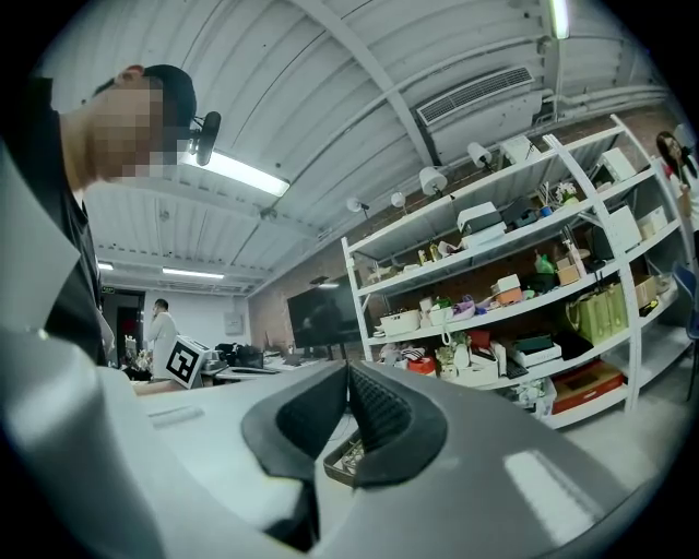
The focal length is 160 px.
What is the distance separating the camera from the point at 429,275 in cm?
135.1

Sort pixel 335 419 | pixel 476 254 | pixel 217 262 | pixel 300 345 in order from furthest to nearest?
pixel 217 262, pixel 300 345, pixel 476 254, pixel 335 419

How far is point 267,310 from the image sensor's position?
3798mm

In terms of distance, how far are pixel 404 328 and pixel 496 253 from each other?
999mm

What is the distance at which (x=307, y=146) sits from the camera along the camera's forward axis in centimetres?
136.4

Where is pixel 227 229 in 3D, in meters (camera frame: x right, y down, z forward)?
(-1.916, -0.774, 2.194)

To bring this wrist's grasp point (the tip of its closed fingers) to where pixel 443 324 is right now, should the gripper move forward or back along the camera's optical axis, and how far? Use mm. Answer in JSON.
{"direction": "forward", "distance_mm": 839}

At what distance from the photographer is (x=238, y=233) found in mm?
2340

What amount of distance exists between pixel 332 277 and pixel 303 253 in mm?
764

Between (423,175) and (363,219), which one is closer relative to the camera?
(423,175)

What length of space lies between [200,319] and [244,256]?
2.425 metres

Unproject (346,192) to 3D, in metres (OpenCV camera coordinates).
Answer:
(-0.037, -1.191, 2.120)

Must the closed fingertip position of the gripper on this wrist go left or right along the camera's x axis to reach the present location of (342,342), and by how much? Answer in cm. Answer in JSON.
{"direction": "left", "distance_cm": 6.7}

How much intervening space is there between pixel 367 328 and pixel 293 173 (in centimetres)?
183.0

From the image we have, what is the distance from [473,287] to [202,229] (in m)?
3.594

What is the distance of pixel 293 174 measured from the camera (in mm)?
1628

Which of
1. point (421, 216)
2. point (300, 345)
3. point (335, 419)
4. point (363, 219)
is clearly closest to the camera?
point (335, 419)

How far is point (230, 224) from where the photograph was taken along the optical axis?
6.924 feet

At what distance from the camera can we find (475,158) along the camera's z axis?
920 mm

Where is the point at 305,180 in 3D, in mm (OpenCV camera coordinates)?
(-532, -1184, 1778)

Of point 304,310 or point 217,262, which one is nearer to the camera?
point 304,310

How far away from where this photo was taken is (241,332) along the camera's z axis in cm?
425.3

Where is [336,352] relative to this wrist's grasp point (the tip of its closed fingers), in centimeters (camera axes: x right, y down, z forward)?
(-15.0, 86.6, 185.6)

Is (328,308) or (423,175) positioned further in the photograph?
(328,308)

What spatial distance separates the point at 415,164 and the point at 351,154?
0.861 meters

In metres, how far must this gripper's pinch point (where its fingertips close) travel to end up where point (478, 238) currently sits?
1.134

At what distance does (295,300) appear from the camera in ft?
7.058
